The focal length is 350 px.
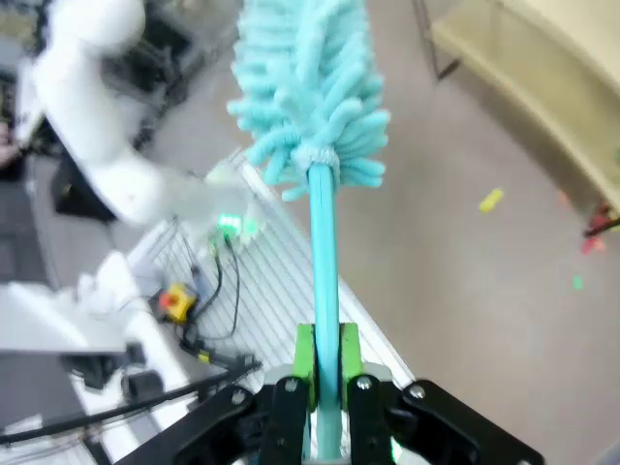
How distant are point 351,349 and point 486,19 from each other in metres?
0.54

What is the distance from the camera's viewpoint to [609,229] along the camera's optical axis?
17.38 inches

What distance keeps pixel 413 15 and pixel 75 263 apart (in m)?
2.79

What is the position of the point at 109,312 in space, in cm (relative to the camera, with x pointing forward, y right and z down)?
(84.9, -54.9, 20.0)

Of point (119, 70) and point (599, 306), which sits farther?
point (119, 70)

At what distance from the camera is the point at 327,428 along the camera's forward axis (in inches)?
5.01

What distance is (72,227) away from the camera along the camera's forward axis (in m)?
2.41

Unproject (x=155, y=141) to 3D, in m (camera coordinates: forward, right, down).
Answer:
(2.099, -1.008, -0.650)

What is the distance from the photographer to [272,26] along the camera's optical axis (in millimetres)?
147

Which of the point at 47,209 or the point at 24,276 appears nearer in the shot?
the point at 24,276

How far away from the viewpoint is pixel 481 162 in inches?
21.69

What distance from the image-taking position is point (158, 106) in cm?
203.8

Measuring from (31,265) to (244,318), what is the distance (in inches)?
110.95

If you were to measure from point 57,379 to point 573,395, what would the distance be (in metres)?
2.61

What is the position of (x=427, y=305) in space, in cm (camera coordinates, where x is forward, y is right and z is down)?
(57.2, 20.6, 11.3)

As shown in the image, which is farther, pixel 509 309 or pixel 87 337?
pixel 87 337

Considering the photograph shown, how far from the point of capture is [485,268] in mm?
536

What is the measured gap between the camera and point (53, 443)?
952 mm

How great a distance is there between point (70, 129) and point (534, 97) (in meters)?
0.68

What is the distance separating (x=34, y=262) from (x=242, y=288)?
2.83m

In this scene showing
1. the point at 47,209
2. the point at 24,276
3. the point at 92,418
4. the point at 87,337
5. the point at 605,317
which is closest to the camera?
the point at 92,418

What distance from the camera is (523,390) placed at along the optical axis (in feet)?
1.59

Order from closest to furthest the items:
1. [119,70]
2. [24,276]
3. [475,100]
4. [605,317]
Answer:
1. [605,317]
2. [475,100]
3. [119,70]
4. [24,276]
